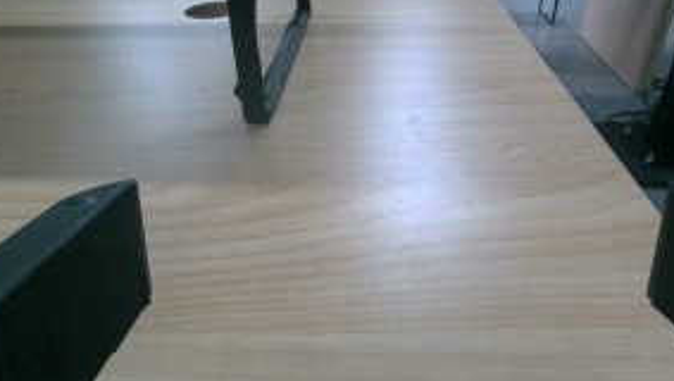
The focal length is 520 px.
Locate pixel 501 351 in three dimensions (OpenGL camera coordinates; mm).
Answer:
(57, -55, -180)

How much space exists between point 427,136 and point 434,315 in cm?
12.7

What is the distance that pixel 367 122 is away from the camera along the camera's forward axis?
0.31 metres

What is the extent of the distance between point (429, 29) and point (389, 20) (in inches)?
1.64

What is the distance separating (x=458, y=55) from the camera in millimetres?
384

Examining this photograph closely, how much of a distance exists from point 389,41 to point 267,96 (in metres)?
0.14

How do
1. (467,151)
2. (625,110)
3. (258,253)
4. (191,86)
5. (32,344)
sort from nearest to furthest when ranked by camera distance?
(32,344) < (258,253) < (467,151) < (191,86) < (625,110)

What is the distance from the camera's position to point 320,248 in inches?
8.71

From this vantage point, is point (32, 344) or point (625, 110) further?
point (625, 110)

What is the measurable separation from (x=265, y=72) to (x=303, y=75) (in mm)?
27

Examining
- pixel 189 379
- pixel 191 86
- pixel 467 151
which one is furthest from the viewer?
pixel 191 86

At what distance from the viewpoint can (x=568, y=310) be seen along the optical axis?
0.19m

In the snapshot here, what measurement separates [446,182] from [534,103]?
0.11 metres

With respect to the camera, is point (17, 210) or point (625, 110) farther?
point (625, 110)

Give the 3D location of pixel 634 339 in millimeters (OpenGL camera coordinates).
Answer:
(105, -52, -182)

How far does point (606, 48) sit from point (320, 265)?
1.95 meters

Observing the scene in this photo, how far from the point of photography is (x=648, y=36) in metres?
1.53

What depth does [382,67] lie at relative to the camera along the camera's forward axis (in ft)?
1.22

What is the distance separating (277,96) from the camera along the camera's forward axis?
1.073 feet

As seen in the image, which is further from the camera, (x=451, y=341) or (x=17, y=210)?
(x=17, y=210)

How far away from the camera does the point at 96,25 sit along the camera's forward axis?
456mm

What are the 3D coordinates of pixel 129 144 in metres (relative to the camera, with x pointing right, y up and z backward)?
(-0.116, 0.026, -0.294)

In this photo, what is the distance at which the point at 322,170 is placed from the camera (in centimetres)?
26.8
